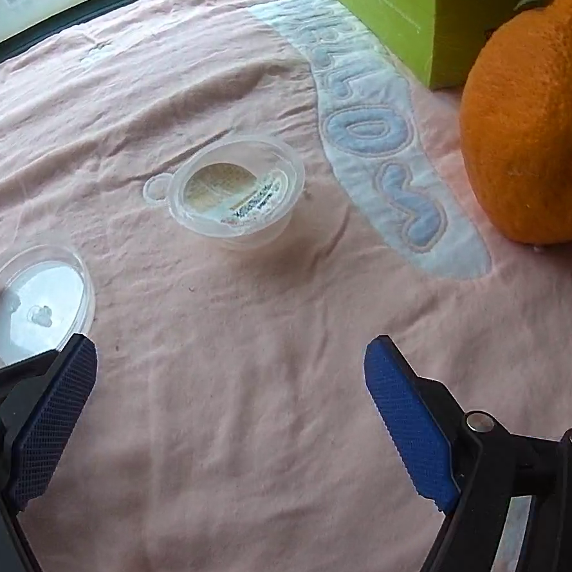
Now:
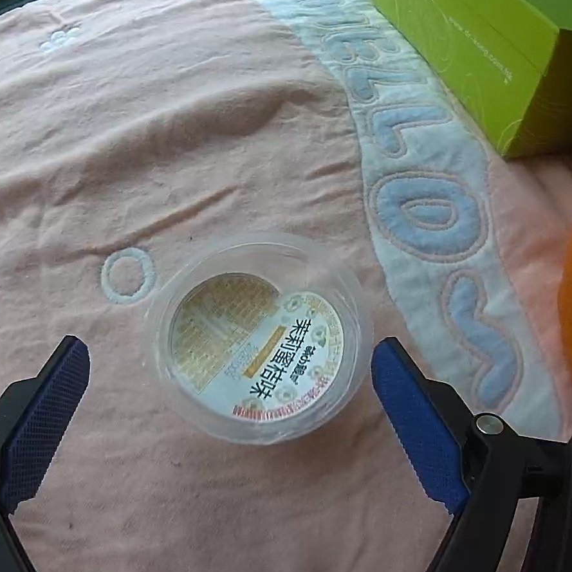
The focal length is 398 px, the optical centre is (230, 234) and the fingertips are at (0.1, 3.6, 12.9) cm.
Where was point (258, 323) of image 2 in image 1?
[241, 190]
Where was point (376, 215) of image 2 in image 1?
[327, 134]
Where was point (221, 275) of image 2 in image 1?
[216, 164]
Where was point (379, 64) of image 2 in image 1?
[338, 42]
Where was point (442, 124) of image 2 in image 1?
[378, 72]
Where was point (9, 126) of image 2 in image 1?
[66, 116]
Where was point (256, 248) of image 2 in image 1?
[237, 146]
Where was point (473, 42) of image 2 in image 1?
[395, 9]
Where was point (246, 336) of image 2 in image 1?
[232, 195]
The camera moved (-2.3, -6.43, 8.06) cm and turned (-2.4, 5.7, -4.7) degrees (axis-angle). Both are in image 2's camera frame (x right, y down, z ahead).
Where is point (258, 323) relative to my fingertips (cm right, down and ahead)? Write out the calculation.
Same point in image 1: (241, 190)
Lens distortion: small
With the camera's turn undone = (241, 190) rotated by (2.4, -5.7, 4.7) degrees = (206, 172)
Disparity in y = 172 - 323 = -151 px
Pixels from centre = 172 - 234 = -62 px
Depth = (focal length * move down - pixels from centre * move ahead) / disparity = (398 * (-6.43) - (-62) * 8.06) / (-151) = (-2559.14 - (-499.72)) / (-151) = -2059.42 / (-151) = 13.6 cm
Right of the camera = (x - centre x) * depth / focal length = (258 - 230) * 13.6 / 398 = 1.0 cm
Down from the camera = (y - centre y) * depth / focal length = (323 - 234) * 13.6 / 398 = 3.0 cm
From the fingertips = (right, down, depth) - fingertips = (1.0, 3.0, 13.6) - (0.1, 3.6, 12.9) = (0.9, -0.6, 0.7) cm
Between the fingers? maybe
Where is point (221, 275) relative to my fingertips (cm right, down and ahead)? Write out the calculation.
Same point in image 1: (216, 164)
Lens distortion: small
With the camera's turn undone = (216, 164) rotated by (2.4, -5.7, 4.7) degrees = (182, 143)
Disparity in y = 143 - 275 = -132 px
Pixels from centre = 143 - 234 = -91 px
Depth = (focal length * move down - pixels from centre * move ahead) / disparity = (398 * (-6.43) - (-91) * 8.06) / (-132) = (-2559.14 - (-733.46)) / (-132) = -1825.68 / (-132) = 13.8 cm
Right of the camera = (x - centre x) * depth / focal length = (221 - 230) * 13.8 / 398 = -0.3 cm
Down from the camera = (y - centre y) * depth / focal length = (275 - 234) * 13.8 / 398 = 1.4 cm
From the fingertips = (right, down, depth) - fingertips = (-0.3, 1.4, 13.8) - (0.1, 3.6, 12.9) = (-0.4, -2.2, 0.9) cm
Between the fingers? no
